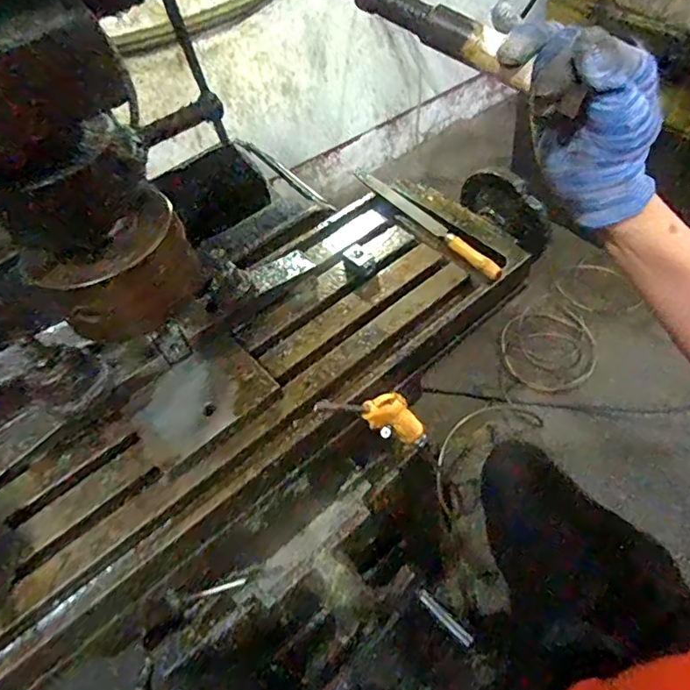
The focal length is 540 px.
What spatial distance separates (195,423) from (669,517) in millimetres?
1240

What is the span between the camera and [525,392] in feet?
5.01

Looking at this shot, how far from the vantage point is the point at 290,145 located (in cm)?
196.4

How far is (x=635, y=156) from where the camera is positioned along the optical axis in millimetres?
284

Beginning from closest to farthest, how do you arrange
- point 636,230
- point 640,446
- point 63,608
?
point 636,230 < point 63,608 < point 640,446

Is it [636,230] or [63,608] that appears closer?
[636,230]

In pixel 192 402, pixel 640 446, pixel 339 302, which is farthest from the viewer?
pixel 640 446

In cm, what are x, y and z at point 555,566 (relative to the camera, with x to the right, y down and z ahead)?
(25.5, 26.6, 65.0)

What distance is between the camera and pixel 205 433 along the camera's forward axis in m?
0.53

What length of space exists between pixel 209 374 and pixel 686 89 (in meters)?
1.24

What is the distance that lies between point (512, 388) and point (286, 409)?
3.740ft

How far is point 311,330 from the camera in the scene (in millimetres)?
599

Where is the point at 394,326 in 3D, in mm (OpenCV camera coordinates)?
(54, -21, 584)

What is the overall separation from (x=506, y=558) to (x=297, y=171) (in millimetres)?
1696

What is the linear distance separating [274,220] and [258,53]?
1.20 metres

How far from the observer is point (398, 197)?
28.29 inches

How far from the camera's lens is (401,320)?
589 mm

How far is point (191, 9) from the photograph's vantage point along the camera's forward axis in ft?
4.70

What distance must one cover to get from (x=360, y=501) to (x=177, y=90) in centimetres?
134.9

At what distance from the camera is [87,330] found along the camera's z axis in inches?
20.46

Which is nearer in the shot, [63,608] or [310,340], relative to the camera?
[63,608]

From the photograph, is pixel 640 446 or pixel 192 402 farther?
pixel 640 446

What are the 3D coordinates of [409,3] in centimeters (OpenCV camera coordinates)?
(4.1, -21.9, 32.6)
